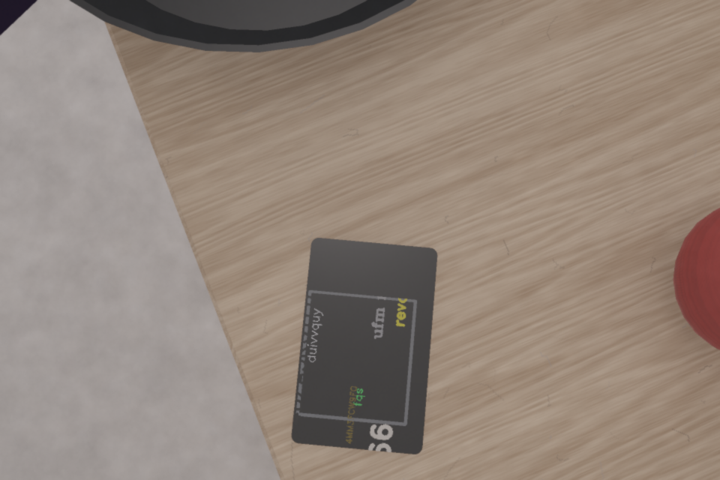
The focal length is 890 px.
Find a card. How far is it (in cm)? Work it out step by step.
Location: (365, 346)
Edge pixels: (356, 449), (374, 243)
Size in pixels = √((374 − 356)² + (449 − 243)²) = 207 px
Physical size ≈ 8.6 cm
Distance = focal length × physical size ÷ size in pixels = 890 × 8.6 ÷ 207 = 37.0 cm
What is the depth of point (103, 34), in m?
1.322
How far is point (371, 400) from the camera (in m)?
0.366
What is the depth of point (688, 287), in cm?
33.9
